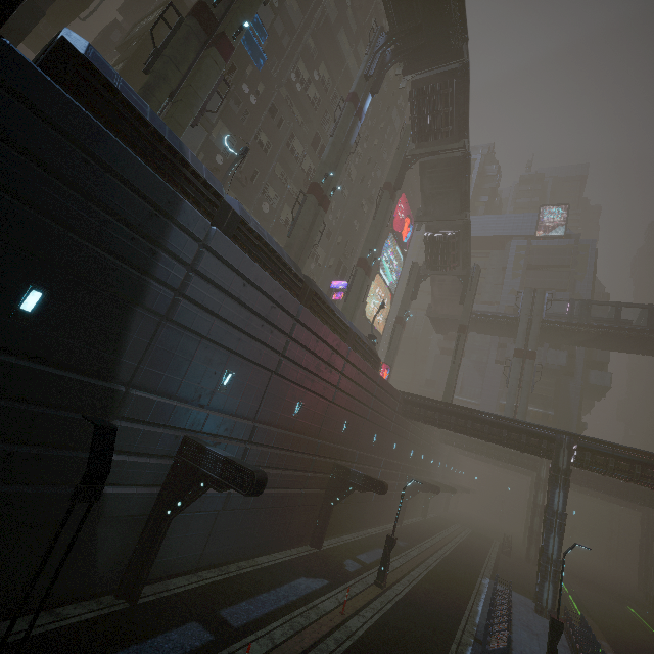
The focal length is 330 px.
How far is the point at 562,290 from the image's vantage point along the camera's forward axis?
169 feet

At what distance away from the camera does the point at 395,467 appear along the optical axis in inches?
1262

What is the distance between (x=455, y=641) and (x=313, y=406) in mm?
12167

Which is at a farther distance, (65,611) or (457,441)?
(457,441)

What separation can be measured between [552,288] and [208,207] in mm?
56829

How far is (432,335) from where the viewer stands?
7131cm

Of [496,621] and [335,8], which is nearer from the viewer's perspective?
[496,621]

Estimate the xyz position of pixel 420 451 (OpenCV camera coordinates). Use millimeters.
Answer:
(11455, 15211, 40062)

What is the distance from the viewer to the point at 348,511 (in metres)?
24.5

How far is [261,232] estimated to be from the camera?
14336 mm

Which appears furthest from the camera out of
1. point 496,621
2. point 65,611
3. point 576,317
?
point 576,317

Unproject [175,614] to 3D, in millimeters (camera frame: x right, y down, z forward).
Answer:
(-4724, 8955, 10180)

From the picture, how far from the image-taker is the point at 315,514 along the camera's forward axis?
801 inches

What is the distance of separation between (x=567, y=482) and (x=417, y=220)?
28466 mm

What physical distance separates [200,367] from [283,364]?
4424mm

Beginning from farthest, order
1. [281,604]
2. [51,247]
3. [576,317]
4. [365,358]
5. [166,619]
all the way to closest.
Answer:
1. [576,317]
2. [365,358]
3. [281,604]
4. [166,619]
5. [51,247]

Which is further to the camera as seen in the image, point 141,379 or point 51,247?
point 141,379

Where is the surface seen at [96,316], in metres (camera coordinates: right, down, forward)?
(-6.28, -0.29, 8.91)

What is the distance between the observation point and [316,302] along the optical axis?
18.3 m

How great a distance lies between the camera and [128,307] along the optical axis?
956cm

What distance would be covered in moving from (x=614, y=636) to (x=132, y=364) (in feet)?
136

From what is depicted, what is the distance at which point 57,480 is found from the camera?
8.46 m

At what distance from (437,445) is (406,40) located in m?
46.4
